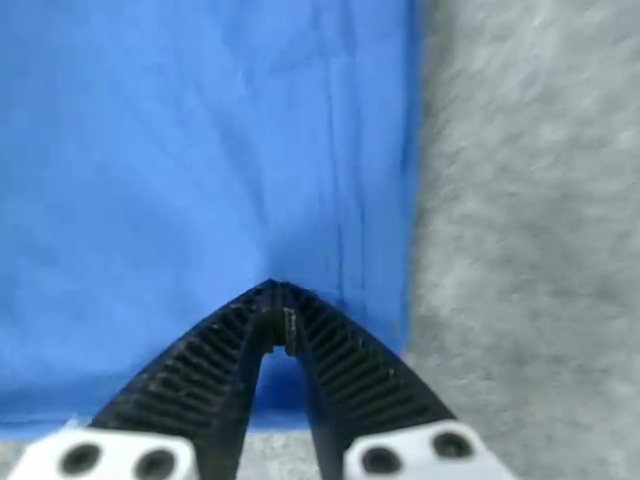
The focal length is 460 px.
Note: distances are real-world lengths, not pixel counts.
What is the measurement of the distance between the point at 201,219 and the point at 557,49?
10.5cm

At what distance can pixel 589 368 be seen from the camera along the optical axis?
15.4 cm

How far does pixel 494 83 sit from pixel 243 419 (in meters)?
0.102

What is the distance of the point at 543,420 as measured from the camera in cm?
16.3

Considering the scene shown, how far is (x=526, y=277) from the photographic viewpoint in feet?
0.463

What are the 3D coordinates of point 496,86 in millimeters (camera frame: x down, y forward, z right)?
(-40, 119, 46)

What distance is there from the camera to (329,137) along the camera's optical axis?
4.78 inches

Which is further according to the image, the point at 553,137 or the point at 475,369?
the point at 475,369

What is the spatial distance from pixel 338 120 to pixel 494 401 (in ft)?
0.363

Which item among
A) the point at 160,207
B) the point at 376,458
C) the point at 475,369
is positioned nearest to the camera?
the point at 376,458

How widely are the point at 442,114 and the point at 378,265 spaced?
1.77 inches

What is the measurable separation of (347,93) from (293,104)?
0.014 metres

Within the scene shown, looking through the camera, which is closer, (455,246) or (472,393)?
(455,246)

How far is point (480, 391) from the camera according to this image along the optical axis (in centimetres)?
15.8

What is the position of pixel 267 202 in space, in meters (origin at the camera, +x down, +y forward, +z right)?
(-0.011, 0.131, -0.015)

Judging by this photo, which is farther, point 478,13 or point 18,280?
point 18,280

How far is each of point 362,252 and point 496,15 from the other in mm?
69

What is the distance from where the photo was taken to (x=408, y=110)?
0.118 meters

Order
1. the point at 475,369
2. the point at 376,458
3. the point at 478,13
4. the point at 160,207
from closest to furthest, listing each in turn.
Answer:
the point at 376,458, the point at 478,13, the point at 160,207, the point at 475,369

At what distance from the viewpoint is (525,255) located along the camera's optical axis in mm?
138

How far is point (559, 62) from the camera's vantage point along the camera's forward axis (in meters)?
0.117

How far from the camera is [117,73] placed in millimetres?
119

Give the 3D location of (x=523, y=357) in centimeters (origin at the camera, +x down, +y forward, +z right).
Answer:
(3.8, 15.3, 6.7)
